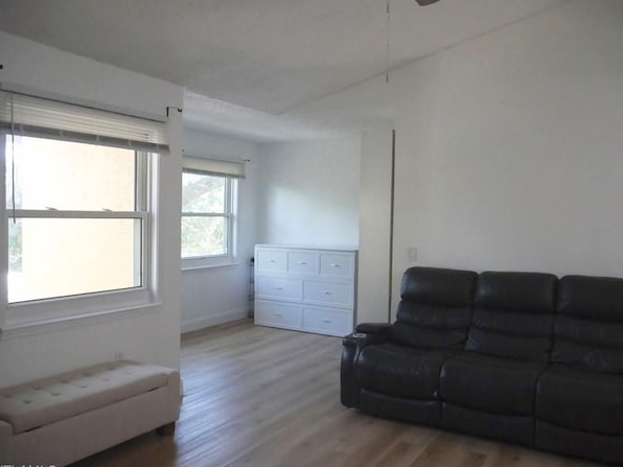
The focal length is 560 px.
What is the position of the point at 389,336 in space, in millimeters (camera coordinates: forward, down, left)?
(4115, 766, -576)

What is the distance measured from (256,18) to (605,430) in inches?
121

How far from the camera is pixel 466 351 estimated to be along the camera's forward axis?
382cm

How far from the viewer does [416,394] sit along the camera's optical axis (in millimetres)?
3589

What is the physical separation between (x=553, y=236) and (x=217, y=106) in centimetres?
305

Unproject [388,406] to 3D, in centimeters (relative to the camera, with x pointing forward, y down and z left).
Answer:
(372, 116, -51)

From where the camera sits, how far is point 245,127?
20.5 ft

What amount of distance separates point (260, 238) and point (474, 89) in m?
4.05

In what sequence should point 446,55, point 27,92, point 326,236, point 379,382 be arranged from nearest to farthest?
point 27,92 < point 379,382 < point 446,55 < point 326,236

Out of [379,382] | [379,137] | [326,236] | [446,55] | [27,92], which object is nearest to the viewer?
[27,92]

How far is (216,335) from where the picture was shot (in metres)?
6.23

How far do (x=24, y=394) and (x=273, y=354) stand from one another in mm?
2810

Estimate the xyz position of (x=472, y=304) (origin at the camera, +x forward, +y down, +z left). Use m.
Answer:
(3.96, 0.51, -1.15)

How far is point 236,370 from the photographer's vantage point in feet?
16.0

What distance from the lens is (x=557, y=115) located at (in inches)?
156

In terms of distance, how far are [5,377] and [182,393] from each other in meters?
1.43

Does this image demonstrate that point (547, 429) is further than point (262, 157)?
No

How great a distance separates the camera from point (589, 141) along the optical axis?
3861 millimetres

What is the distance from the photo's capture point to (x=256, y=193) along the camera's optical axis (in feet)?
25.0

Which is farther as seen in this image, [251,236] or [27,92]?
[251,236]

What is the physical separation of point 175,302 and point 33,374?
1.19 m

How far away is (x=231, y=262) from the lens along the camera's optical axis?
7.16 meters

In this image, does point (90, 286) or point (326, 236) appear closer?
point (90, 286)
